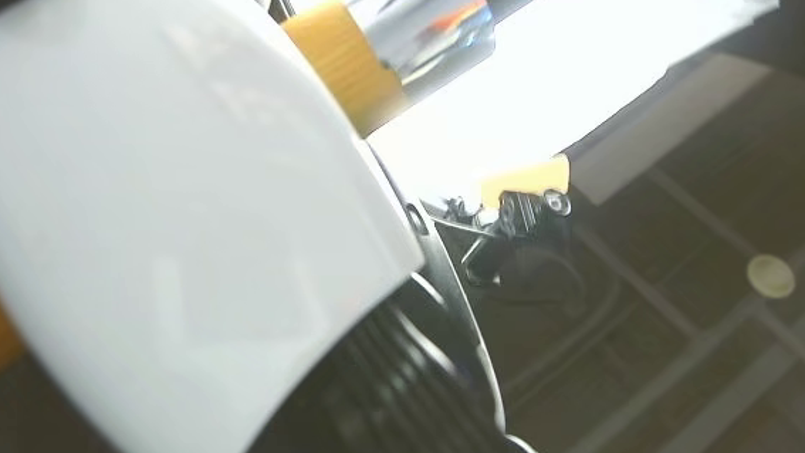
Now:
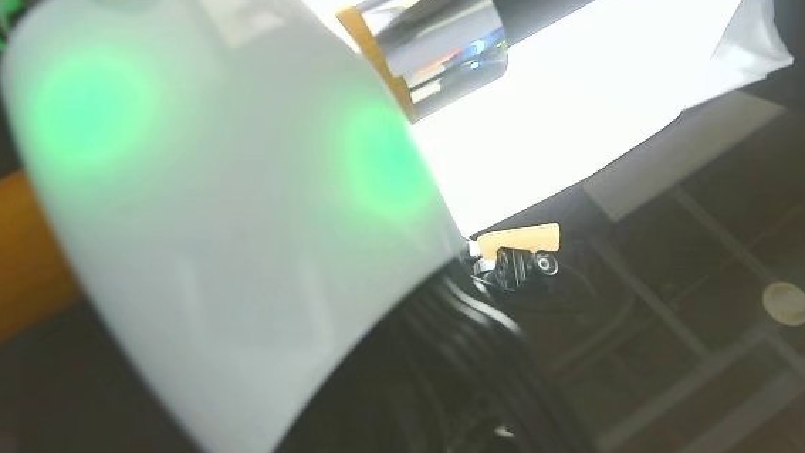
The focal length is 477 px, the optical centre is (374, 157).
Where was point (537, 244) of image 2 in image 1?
[546, 182]
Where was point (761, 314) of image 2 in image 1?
[747, 288]
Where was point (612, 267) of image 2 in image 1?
[597, 254]
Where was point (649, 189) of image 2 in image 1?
[628, 172]
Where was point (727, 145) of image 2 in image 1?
[700, 123]
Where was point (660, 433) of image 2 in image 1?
[658, 417]
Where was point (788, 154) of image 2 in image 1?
[758, 128]
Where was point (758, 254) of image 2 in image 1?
[739, 229]
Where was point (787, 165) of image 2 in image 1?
[758, 139]
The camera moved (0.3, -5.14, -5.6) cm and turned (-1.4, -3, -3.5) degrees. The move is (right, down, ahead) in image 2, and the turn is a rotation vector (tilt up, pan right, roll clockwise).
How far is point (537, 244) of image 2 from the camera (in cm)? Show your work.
Same point in image 1: (546, 182)
Lens distortion: small
Without the rotation = (546, 182) rotated by (1.4, 3, 3.5) degrees = (573, 182)
Parallax in y = 182 - 244 = -62 px
Pixels from centre = 182 - 157 = 25 px
Depth = (focal length × move down - pixels from centre × move ahead) / parallax = (477 × (-5.14) - 25 × (-5.6)) / (-62) = (-2451.78 - (-140)) / (-62) = -2311.78 / (-62) = 37.3 cm
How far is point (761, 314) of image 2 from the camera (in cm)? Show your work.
Same point in image 1: (747, 288)
Lens distortion: too large to triangulate
Estimated depth ≈ 173.8 cm
